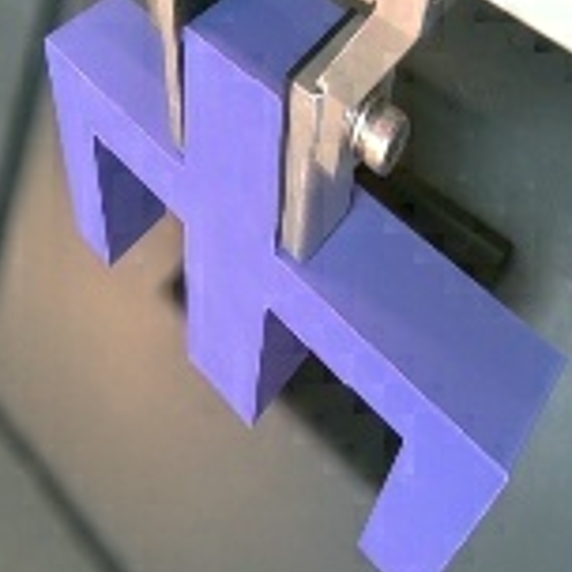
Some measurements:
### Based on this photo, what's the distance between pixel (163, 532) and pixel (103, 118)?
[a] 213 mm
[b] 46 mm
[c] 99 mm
a

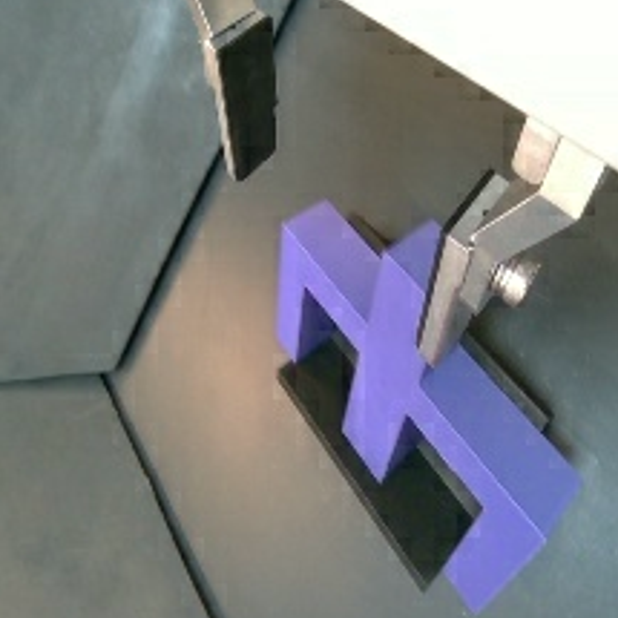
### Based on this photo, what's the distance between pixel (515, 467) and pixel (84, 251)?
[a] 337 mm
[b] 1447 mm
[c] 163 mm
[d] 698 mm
a

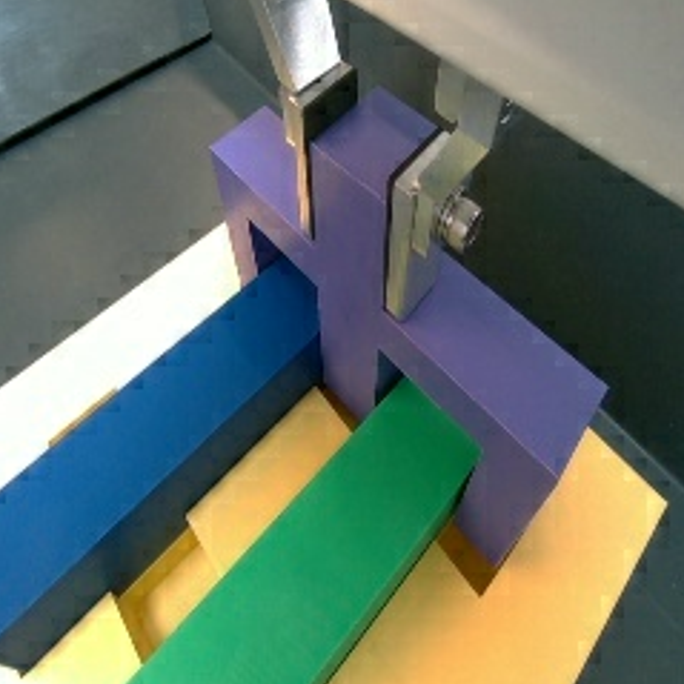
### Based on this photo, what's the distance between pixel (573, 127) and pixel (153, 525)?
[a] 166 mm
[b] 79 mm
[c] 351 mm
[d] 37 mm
a

